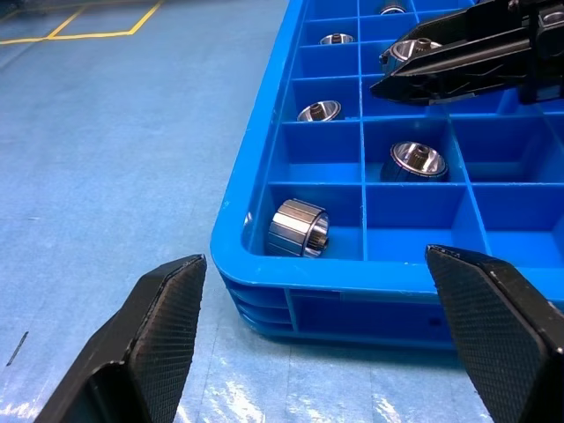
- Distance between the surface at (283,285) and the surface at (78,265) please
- 16.5 centimetres
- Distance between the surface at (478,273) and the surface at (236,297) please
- 10.0 centimetres
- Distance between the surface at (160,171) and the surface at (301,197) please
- 14.0 centimetres
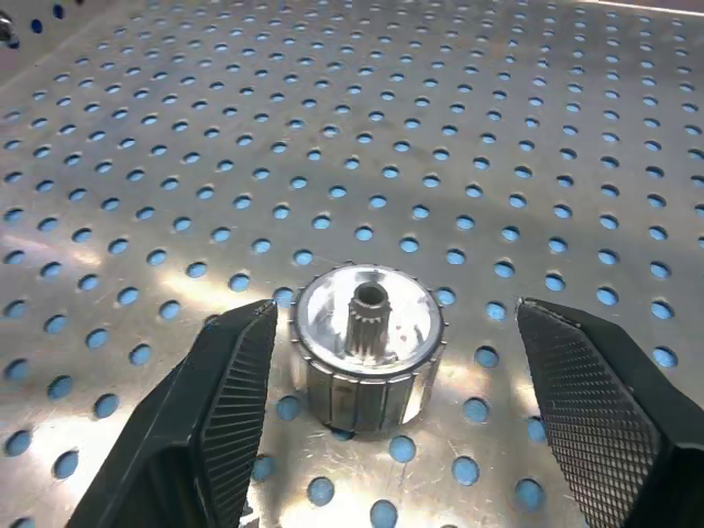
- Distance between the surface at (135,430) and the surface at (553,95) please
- 21.5 centimetres
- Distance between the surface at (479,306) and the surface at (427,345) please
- 4.3 centimetres
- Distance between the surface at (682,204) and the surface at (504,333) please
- 9.3 centimetres
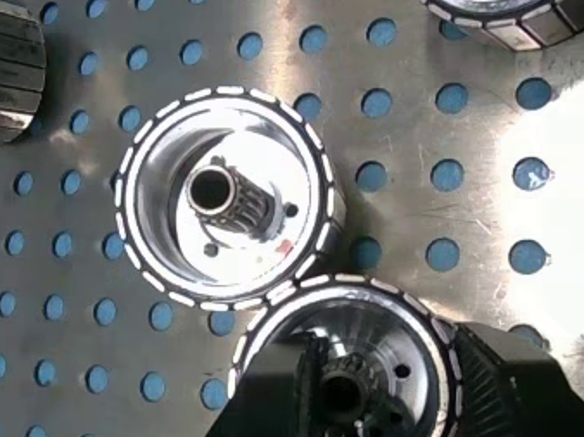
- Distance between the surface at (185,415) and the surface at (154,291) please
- 2.9 centimetres
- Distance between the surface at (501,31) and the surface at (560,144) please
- 2.4 centimetres
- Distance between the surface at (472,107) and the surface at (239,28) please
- 5.9 centimetres
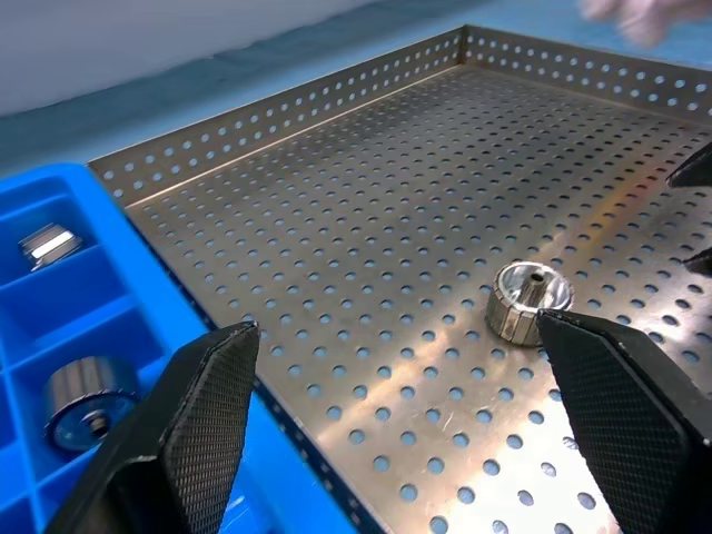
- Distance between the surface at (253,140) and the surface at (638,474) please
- 37.5 centimetres
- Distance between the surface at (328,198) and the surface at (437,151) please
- 10.5 centimetres
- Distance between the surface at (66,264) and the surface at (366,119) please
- 29.0 centimetres
